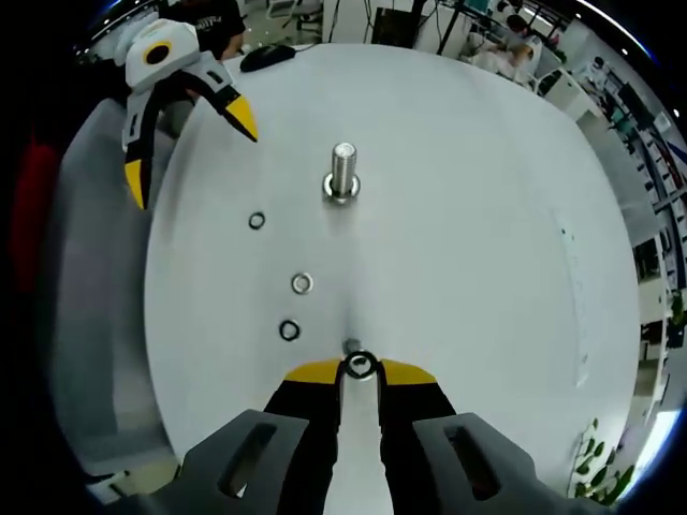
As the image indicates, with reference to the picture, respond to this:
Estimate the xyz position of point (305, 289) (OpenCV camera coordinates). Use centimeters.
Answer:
(-4.0, 2.3, 19.6)

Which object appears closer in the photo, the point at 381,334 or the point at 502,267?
the point at 381,334

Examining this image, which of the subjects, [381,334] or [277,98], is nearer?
[381,334]

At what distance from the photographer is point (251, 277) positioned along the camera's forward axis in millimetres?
195

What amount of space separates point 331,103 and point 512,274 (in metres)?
0.322

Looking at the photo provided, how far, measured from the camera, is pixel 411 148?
248 millimetres

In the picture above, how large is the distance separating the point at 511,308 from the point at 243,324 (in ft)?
0.917

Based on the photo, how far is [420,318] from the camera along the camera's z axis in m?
0.198

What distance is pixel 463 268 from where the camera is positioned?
0.701ft

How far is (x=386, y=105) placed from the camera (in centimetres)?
26.7

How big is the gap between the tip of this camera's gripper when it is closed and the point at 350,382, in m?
0.069

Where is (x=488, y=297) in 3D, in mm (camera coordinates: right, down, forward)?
(146, 37, 209)

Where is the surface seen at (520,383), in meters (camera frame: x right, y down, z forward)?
(0.200, 0.144, 0.186)

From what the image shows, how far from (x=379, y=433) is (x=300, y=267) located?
17.5cm

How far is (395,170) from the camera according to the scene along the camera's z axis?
9.30 inches

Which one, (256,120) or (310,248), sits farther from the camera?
(256,120)

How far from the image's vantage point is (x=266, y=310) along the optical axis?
18.9 centimetres

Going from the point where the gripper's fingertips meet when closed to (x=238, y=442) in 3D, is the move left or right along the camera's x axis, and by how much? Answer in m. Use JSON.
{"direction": "left", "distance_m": 0.035}

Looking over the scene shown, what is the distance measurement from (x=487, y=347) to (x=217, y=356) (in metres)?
0.269

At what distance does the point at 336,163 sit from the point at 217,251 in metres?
0.142

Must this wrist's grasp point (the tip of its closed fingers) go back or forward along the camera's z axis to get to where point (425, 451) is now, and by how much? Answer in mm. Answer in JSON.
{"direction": "back", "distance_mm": 83}

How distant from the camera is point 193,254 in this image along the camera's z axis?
0.195 metres

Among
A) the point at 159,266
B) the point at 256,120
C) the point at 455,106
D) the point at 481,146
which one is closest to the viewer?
the point at 159,266

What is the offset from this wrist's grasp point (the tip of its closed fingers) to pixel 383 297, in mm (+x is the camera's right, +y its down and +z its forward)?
(25, -30, 75)

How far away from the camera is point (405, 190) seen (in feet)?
0.756

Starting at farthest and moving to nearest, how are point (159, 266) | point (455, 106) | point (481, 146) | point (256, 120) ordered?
point (455, 106), point (481, 146), point (256, 120), point (159, 266)

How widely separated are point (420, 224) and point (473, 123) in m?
0.233
